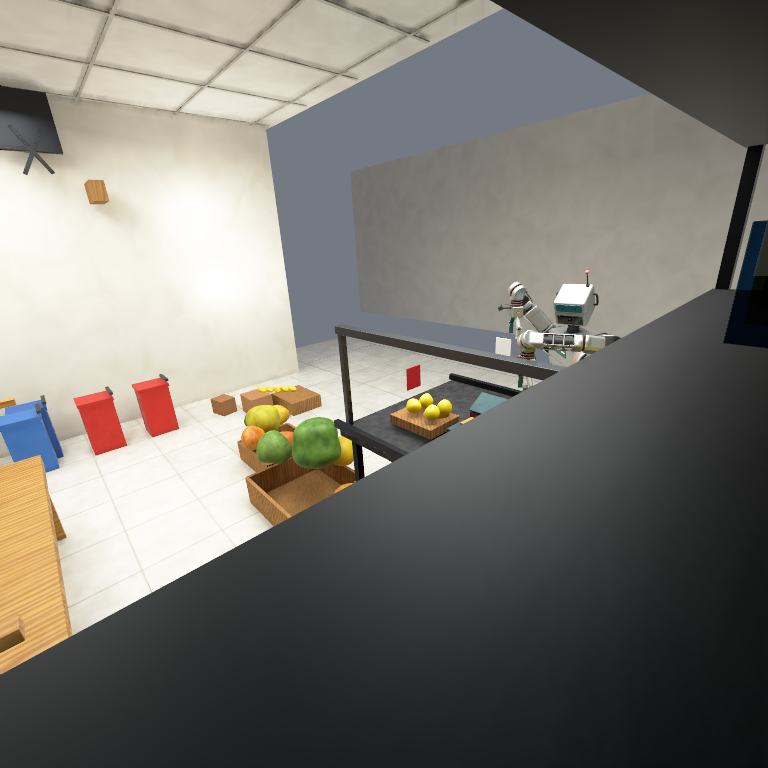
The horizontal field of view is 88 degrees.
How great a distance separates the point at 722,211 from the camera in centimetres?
487.1

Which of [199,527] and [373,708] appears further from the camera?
[199,527]

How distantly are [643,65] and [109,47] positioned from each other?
3.779m

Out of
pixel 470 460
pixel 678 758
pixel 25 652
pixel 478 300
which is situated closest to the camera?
pixel 678 758

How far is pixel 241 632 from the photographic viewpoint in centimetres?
26.9

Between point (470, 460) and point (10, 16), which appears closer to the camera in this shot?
point (470, 460)

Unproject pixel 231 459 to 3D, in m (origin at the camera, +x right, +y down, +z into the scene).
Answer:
(-1.404, 0.695, 3.621)

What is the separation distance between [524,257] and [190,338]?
5524mm

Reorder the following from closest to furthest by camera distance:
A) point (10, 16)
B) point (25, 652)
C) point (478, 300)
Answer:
point (25, 652), point (10, 16), point (478, 300)

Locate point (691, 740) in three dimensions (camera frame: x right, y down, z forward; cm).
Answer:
(15.6, 18.1, 19.9)

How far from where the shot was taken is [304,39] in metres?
2.869

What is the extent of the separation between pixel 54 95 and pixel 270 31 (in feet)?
7.609

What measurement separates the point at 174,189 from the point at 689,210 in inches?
249.26

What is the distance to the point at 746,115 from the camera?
3.013 ft

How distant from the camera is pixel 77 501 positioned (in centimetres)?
313.3

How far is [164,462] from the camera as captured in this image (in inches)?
143.18

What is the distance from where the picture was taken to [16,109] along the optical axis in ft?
10.764

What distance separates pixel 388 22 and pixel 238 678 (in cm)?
363.7

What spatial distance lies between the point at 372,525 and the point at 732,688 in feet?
0.830

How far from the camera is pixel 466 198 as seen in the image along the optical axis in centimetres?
742.8

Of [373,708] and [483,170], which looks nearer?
[373,708]

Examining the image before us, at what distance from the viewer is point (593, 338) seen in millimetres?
1707

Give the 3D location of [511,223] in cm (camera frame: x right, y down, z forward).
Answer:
(224.0, -282.0, 691.1)
